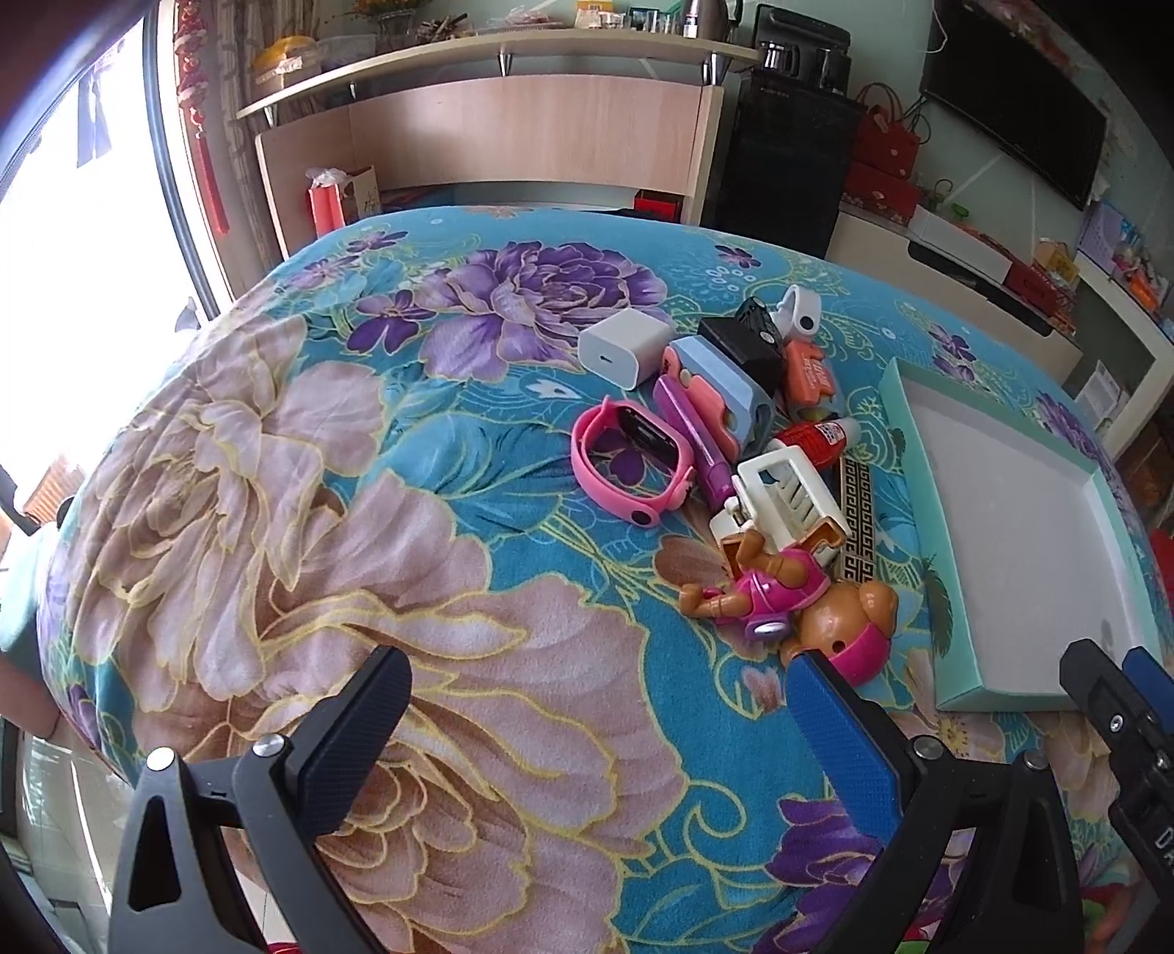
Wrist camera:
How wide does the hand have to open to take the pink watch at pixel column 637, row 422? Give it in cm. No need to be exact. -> roughly 6 centimetres
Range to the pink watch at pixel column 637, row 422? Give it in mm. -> roughly 207 millimetres
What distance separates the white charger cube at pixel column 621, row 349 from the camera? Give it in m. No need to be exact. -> roughly 0.23 metres
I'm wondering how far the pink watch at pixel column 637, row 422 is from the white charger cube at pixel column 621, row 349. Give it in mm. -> roughly 51 millimetres
